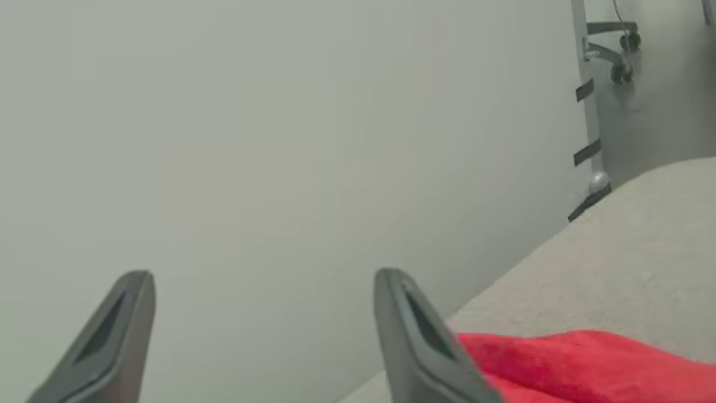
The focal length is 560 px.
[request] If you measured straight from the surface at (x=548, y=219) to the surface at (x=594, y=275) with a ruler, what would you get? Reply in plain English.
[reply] I get 392mm.
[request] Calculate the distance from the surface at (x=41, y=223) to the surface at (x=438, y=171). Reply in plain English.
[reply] I'd say 480mm.
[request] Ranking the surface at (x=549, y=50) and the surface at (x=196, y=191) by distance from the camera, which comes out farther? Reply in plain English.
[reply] The surface at (x=549, y=50).
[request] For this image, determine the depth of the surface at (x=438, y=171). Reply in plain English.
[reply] Around 742mm.
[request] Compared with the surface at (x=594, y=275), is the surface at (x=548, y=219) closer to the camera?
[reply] no
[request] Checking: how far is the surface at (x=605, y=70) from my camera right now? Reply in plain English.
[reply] The surface at (x=605, y=70) sits about 2130mm away.
